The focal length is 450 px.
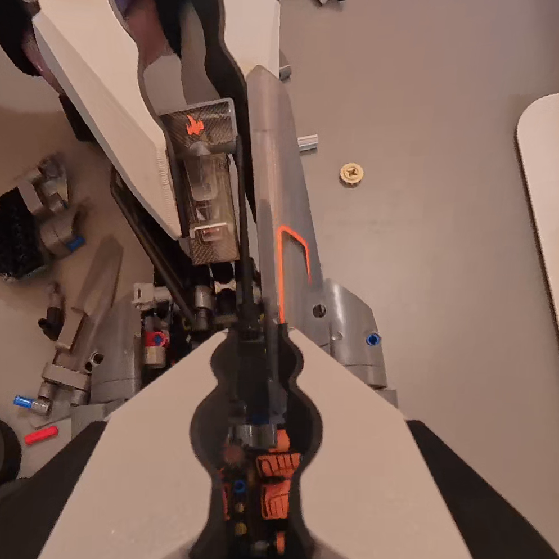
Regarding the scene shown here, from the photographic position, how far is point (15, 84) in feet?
0.999

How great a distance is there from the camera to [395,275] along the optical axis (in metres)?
0.249

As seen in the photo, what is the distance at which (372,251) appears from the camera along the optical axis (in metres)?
0.256

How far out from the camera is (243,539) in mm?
126

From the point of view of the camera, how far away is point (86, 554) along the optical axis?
0.192ft

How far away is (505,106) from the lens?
0.302 metres

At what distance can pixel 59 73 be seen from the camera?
5.49 inches

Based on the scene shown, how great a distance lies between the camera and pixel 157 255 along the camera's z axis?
151mm

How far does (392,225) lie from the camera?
0.264 metres
